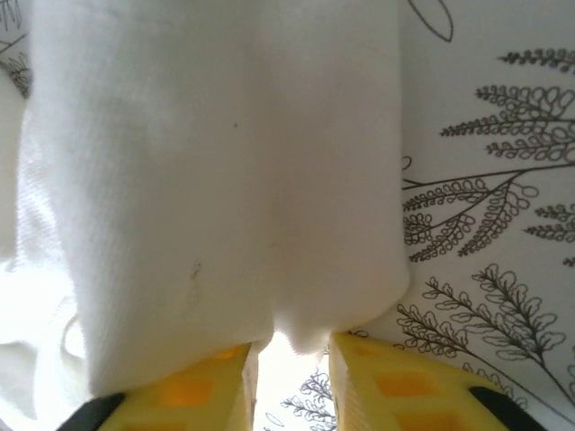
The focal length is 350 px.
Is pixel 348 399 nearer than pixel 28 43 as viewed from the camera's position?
Yes

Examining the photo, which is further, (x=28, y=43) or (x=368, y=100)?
(x=28, y=43)

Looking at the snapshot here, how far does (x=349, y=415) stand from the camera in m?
0.07

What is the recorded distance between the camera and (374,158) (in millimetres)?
68

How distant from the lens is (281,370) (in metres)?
0.10

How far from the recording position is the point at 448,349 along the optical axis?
0.08 m

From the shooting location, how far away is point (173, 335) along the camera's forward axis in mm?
79

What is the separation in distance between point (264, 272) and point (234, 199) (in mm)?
19

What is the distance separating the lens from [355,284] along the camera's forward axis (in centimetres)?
8.1

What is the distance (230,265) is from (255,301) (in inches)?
0.46

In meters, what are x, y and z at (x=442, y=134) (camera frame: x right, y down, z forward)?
(0.027, -0.014, 0.061)

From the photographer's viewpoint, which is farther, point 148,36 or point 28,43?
point 28,43

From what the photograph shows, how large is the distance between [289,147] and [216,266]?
3.2cm

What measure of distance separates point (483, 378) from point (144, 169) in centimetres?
8.3

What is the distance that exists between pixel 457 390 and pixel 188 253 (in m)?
0.06

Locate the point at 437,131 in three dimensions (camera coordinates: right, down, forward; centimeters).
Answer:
(2.6, -1.5, 6.1)

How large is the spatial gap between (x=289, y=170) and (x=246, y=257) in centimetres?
2.3

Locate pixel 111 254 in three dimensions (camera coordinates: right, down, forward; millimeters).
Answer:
(-38, 8, 76)

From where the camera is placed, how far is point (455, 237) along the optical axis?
0.218 feet

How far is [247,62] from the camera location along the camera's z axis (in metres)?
0.07

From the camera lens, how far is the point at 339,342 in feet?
0.28
